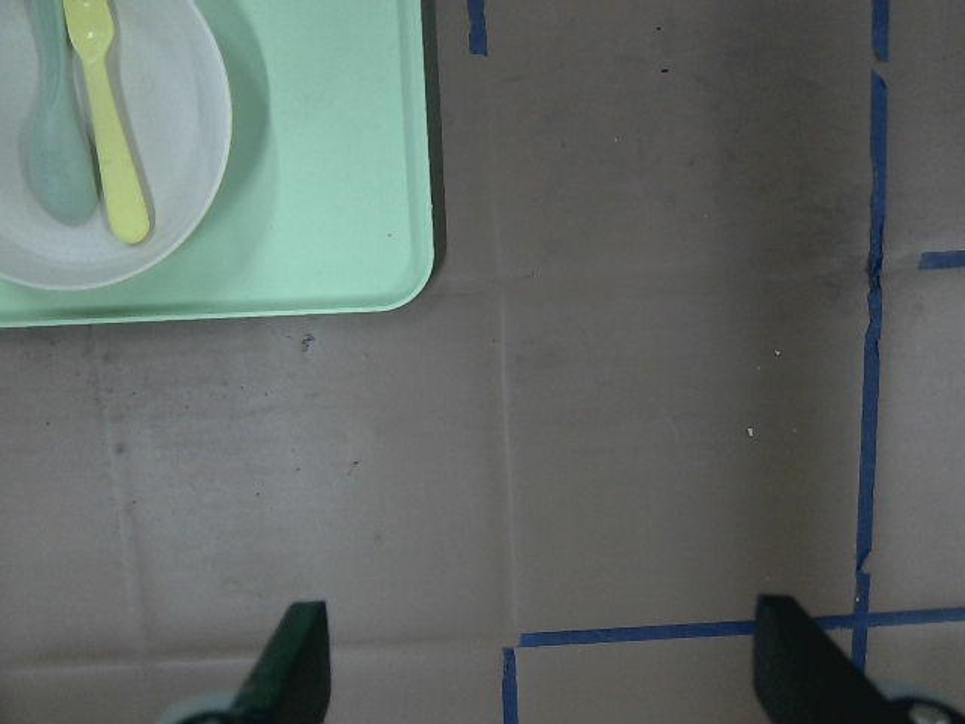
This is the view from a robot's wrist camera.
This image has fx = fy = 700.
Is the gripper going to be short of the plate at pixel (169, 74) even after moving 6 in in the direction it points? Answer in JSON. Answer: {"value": true}
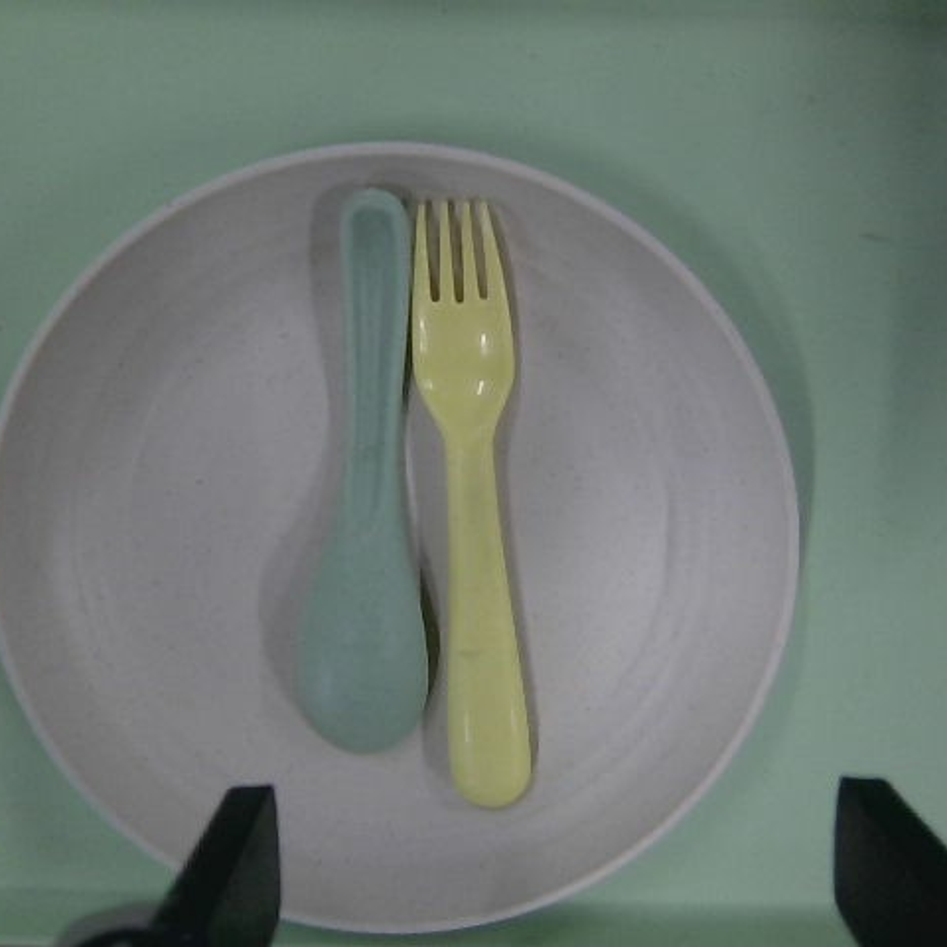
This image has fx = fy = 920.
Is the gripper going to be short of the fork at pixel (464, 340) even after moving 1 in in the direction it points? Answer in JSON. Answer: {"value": true}
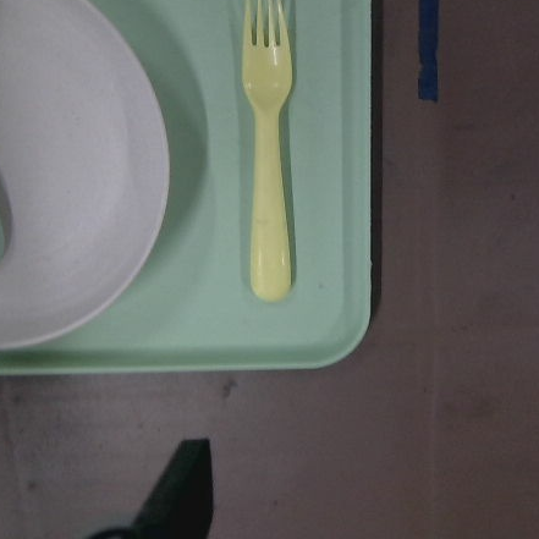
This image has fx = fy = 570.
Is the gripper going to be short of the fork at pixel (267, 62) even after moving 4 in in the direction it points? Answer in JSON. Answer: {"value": true}
